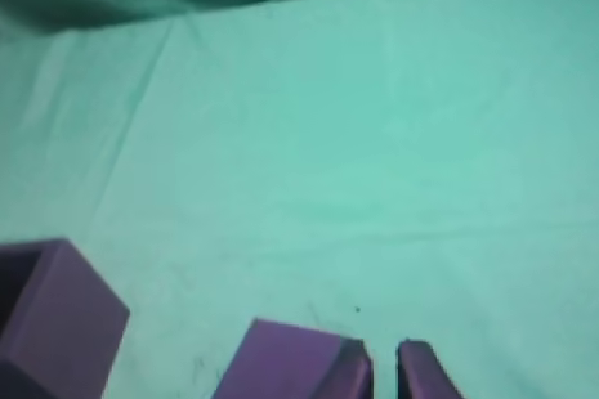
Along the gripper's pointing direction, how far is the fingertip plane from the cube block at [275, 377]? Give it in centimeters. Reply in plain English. About 14.2 cm, forward only.
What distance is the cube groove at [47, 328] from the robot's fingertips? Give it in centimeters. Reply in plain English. That's about 27.9 cm.
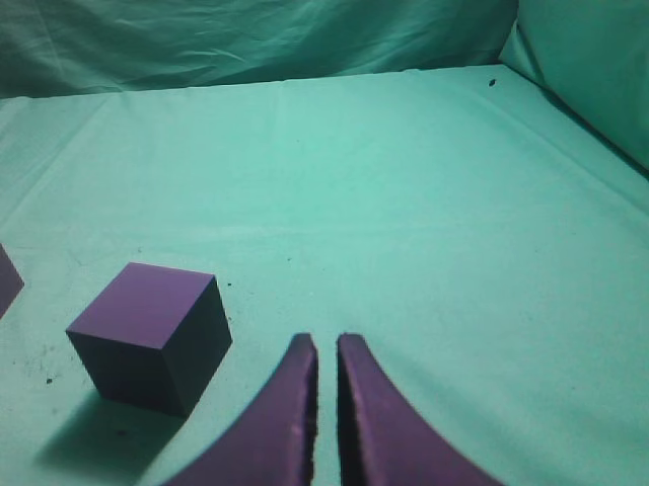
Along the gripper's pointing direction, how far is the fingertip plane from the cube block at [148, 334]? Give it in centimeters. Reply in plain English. About 10.0 cm, forward only.
